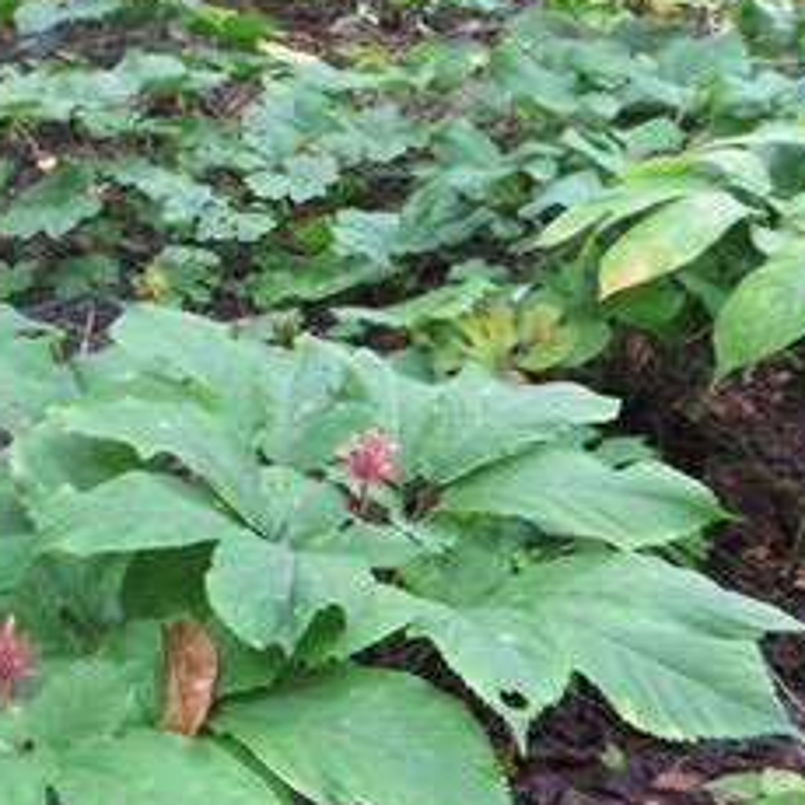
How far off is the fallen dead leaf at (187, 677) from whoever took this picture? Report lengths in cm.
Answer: roughly 76 centimetres
